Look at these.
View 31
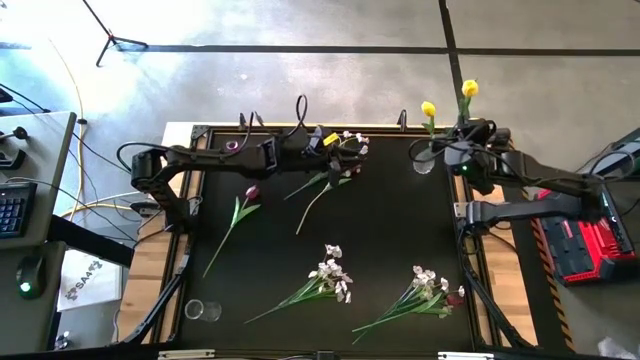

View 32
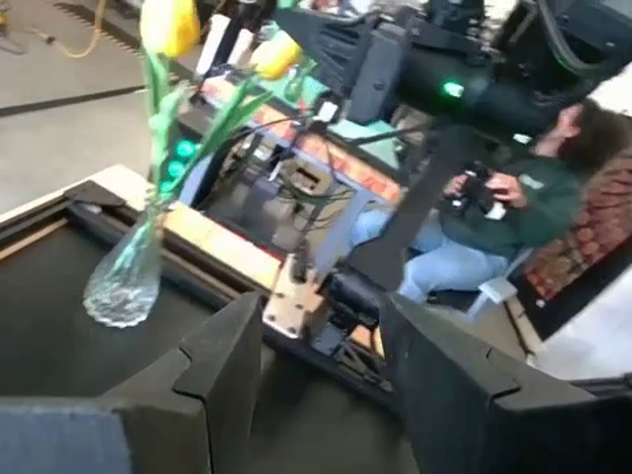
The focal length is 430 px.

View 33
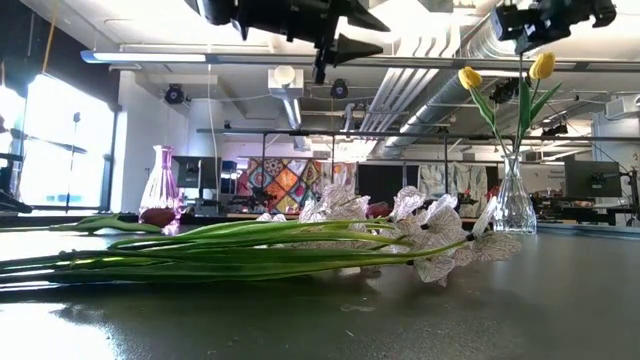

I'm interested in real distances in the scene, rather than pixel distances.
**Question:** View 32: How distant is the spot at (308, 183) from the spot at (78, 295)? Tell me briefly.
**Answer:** Estimated: 2.33 m.

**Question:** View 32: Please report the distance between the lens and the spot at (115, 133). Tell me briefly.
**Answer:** About 2.65 m.

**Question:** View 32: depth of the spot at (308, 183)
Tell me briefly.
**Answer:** About 2.72 m from the camera.

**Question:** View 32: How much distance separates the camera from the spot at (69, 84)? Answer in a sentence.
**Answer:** I'd say 2.85 m.

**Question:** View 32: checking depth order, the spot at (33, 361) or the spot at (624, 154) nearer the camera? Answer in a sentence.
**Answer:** The spot at (33, 361) is closer to the camera.

